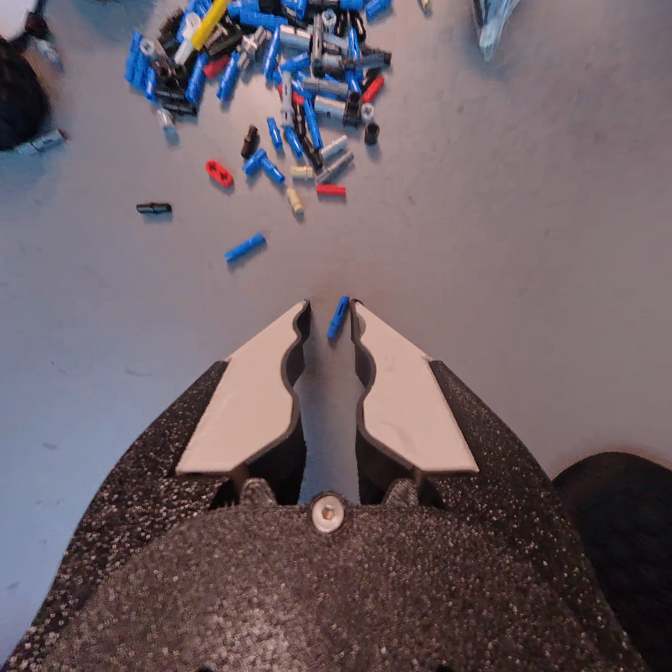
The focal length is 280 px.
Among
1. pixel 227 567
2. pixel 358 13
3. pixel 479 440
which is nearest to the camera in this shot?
pixel 227 567

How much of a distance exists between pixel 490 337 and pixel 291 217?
0.421 feet

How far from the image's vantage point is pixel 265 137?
153 millimetres

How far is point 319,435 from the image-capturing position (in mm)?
157

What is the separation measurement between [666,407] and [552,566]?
0.595ft

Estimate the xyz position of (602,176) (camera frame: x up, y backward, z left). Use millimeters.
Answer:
(87, -154, -145)

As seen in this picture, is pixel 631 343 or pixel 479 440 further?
pixel 631 343

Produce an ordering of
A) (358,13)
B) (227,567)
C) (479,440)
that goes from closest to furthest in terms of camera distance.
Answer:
(227,567), (479,440), (358,13)

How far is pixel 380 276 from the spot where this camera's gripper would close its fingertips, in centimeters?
3.1

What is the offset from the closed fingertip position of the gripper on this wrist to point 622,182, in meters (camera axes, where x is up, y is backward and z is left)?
(0.069, -0.001, -0.156)

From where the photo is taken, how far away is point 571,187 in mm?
154

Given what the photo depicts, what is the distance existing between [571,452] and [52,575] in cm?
29.7

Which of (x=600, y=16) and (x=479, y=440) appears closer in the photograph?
(x=479, y=440)

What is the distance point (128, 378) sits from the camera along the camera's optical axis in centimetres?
15.5

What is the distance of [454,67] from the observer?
152 mm

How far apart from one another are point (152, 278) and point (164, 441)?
0.117 metres

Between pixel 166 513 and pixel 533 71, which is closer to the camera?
pixel 166 513

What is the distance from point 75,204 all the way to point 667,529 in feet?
1.138

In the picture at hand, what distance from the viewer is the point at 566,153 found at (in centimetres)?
15.3

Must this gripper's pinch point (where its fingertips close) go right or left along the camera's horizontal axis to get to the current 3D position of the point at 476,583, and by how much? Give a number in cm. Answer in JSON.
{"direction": "right", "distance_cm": 2.2}

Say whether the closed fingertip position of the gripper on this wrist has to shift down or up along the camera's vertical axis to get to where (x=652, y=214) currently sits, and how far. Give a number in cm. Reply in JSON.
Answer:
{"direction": "up", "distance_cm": 5.2}

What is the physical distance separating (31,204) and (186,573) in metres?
0.207

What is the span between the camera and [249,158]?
0.497 ft

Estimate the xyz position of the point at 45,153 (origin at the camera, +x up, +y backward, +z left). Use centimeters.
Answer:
(9.8, -15.1, 15.6)

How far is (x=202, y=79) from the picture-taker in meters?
0.151

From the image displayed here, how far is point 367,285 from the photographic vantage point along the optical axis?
0.155 m

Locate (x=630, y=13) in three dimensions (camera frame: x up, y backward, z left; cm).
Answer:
(17.3, -15.1, -15.8)
